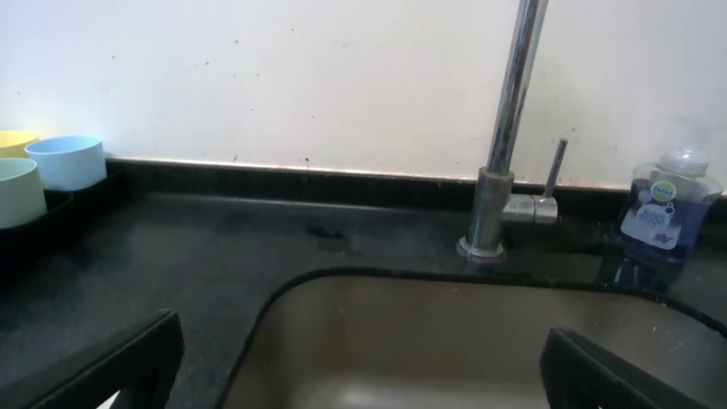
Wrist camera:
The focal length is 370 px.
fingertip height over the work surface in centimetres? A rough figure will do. 17 cm
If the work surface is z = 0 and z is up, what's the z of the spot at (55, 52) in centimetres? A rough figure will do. 18 cm
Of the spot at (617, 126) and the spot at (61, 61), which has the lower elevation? the spot at (617, 126)
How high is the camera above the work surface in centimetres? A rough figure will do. 24 cm
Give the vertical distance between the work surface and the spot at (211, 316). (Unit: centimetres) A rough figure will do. 0 cm
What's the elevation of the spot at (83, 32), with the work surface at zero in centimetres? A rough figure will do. 21 cm
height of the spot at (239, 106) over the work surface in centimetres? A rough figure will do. 13 cm
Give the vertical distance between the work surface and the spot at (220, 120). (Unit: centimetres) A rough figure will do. 11 cm
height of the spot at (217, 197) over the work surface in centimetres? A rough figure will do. 0 cm
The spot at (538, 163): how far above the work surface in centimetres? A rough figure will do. 7 cm
